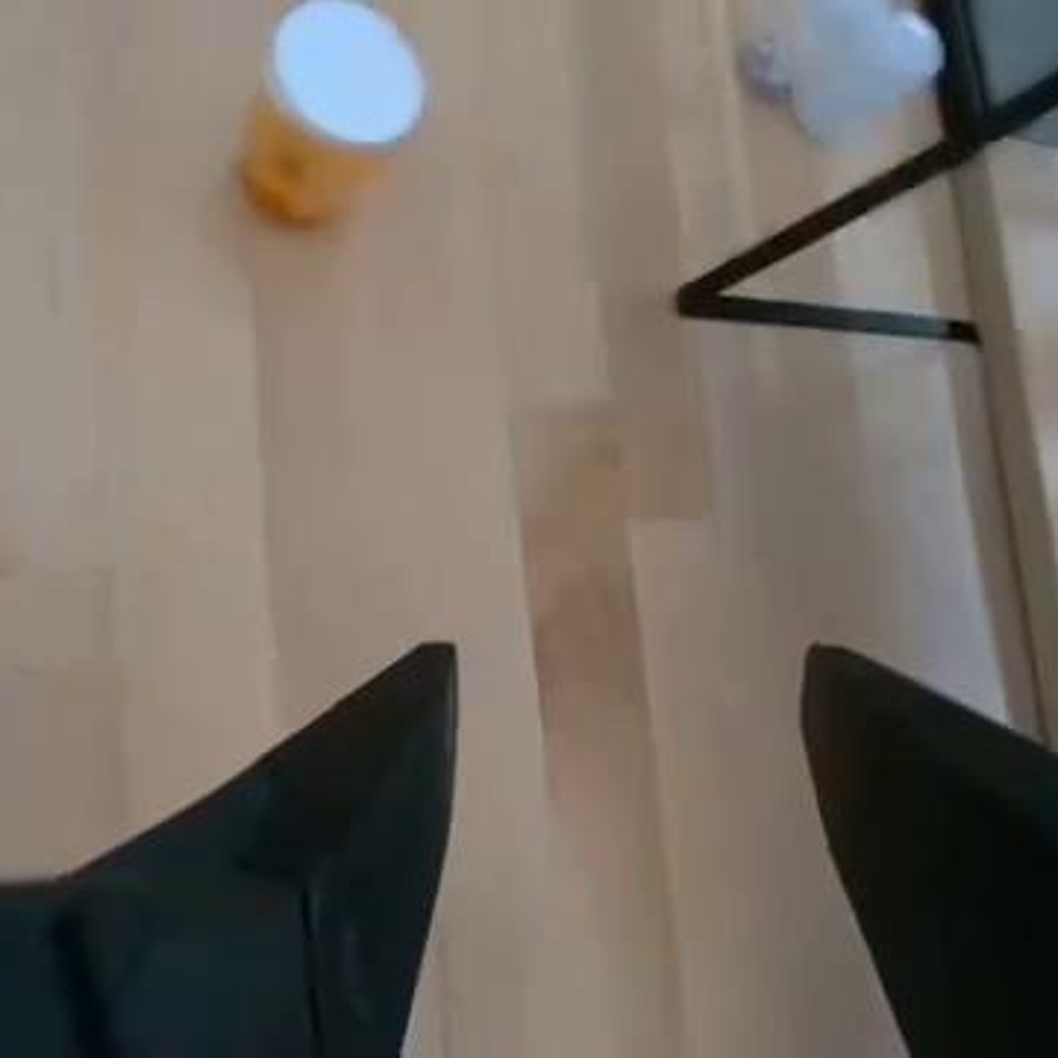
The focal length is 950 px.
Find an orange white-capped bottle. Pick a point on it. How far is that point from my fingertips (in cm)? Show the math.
Where the fingertips would meet: pixel (626, 683), depth ≈ 10.9 cm
Orange white-capped bottle: pixel (339, 104), depth ≈ 27.4 cm
Forward = object depth - fingertip depth = 27.4 - 10.9 = 16.5 cm
Right of the fingertips ≈ -6.7 cm
Down from the fingertips ≈ -14.0 cm
Total distance = sqrt(forward^2 + right^2 + down^2) = sqrt(16.5^2 + (-6.7)^2 + (-14.0)^2) = 22.7 cm
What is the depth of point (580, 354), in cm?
38.1
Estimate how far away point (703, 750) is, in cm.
37.9
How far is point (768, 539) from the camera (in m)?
0.412
